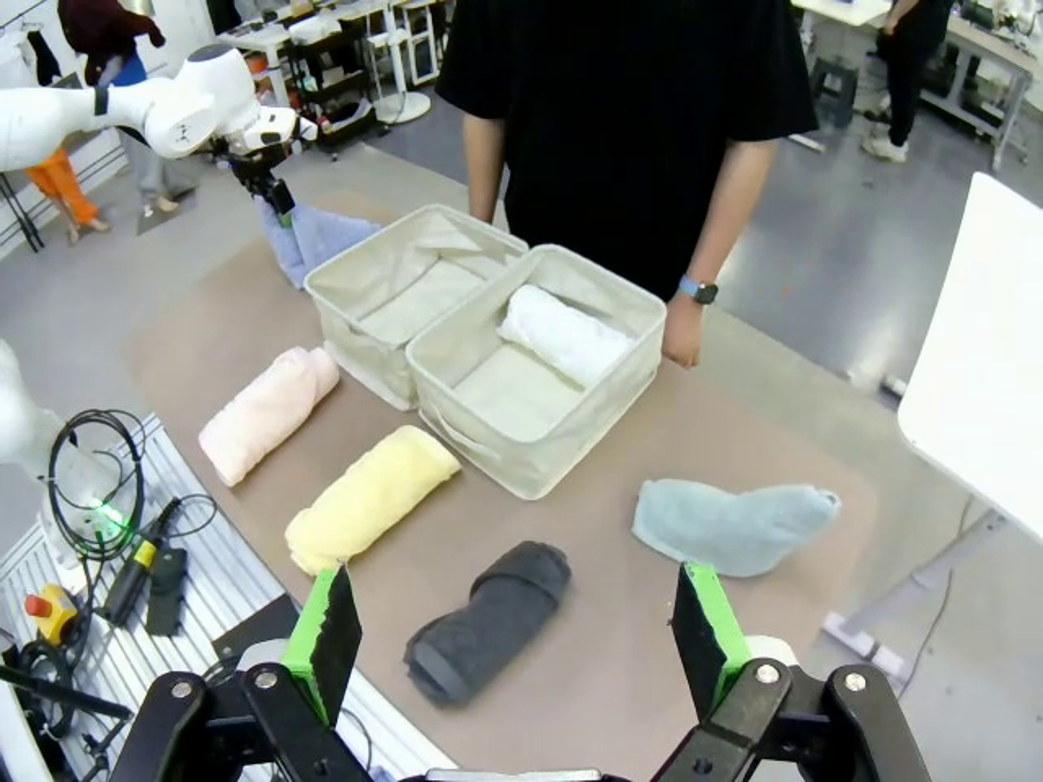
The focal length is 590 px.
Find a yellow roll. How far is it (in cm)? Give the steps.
Position in the image: (385, 484)
Edge pixels: (345, 475), (389, 527)
Size in pixels = √((389 - 345)² + (527 - 475)²) = 68 px
Physical size ≈ 8.1 cm
Distance from the camera = focal length · physical size / size in pixels = 590 · 8.1 / 68 = 70.3 cm
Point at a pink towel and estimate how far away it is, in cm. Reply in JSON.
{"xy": [277, 403], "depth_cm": 76.1}
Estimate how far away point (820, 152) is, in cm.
290.0
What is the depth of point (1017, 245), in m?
1.057
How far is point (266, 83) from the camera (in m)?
2.783
